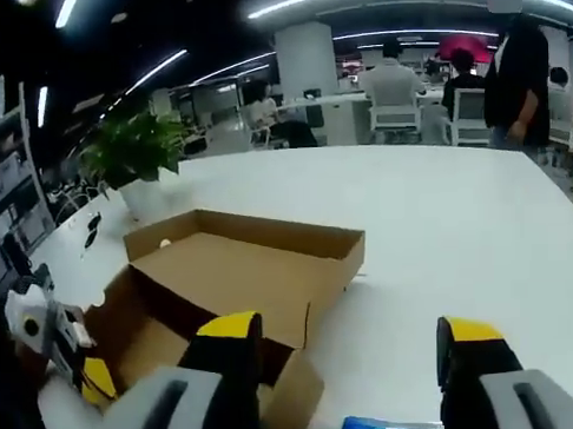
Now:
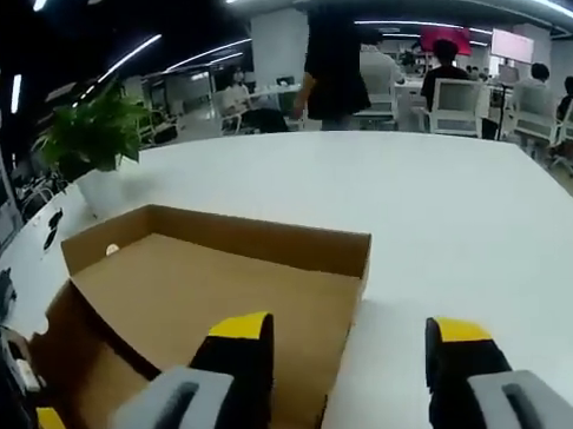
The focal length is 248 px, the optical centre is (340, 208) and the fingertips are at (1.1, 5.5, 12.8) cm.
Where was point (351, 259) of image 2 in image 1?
[346, 249]
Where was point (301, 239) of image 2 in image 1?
[310, 234]
